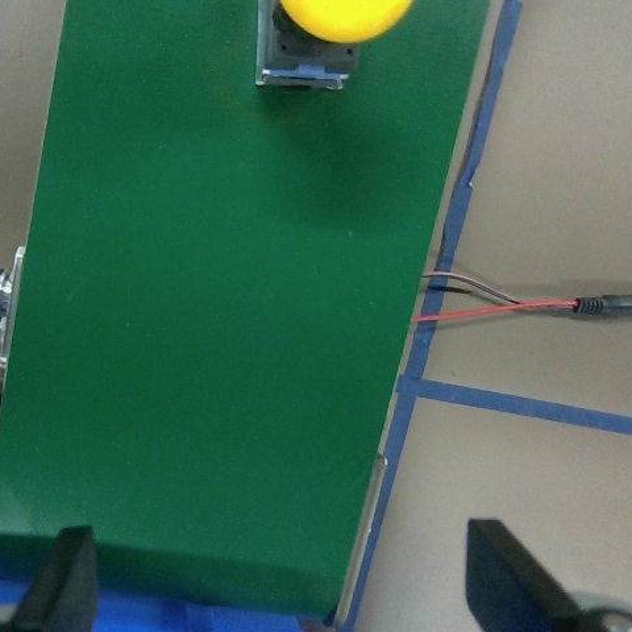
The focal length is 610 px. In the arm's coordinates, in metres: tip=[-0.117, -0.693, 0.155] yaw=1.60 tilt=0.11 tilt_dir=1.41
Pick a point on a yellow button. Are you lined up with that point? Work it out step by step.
Yellow button: at (332, 20)
Going straight down, the gripper lands at: (239, 436)
Gap right in the picture ≈ 0.021 m
Gap up in the picture ≈ 0.135 m
Picture right, in the arm's axes = (cos(yaw), sin(yaw)) = (cos(1.60), sin(1.60)) = (-0.029, 1.000)
Picture up, in the arm's axes = (-sin(yaw), cos(yaw)) = (-1.000, -0.029)
Move = gap right * picture right + gap up * picture up = 0.021 * (-0.029, 1.000) + 0.135 * (-1.000, -0.029) = (-0.136, 0.017) m
Goal = tip + move = (-0.117, -0.693) + (-0.136, 0.017) = (-0.253, -0.676) m
Length of the move = sqrt((-0.136)^2 + 0.017^2) = 0.137 m
Lined up (within 0.02 m)? 0.137 >= 0.02, so no
